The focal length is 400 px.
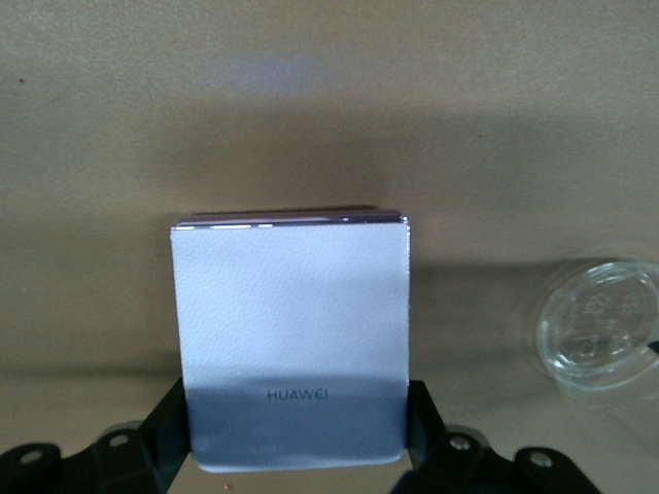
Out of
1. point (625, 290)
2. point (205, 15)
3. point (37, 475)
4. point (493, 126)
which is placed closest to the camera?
point (37, 475)

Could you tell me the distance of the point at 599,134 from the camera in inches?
5.60

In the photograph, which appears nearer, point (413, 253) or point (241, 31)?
point (241, 31)

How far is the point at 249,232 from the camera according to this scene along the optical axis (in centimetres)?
12.4

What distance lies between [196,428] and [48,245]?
8.1 cm

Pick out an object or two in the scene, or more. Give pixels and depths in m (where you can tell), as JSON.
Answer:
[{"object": "phone", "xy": [293, 344], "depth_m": 0.130}, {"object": "clear round lid", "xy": [603, 325]}]

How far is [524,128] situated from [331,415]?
12.0 centimetres

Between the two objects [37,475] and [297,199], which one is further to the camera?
[297,199]

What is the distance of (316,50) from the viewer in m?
0.123

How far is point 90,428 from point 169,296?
0.073 m

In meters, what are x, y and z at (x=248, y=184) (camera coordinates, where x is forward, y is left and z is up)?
(0.136, 0.028, 0.022)

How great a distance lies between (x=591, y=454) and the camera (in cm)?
20.2

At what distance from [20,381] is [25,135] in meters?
0.096

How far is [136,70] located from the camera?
12.0 cm

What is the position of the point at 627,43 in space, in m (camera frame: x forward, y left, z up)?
(0.132, -0.099, 0.069)

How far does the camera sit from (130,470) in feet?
0.318

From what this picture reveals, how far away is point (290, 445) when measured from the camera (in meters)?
0.135

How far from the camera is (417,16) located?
0.403 feet
